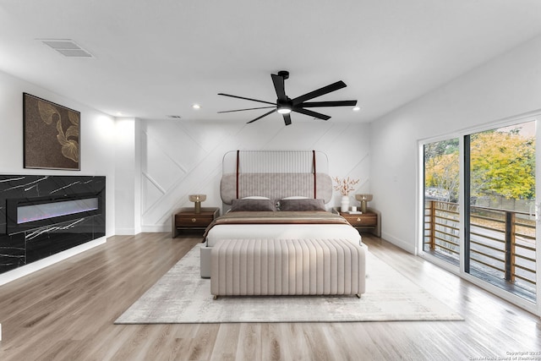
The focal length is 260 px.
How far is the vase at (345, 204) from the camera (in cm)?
549.6
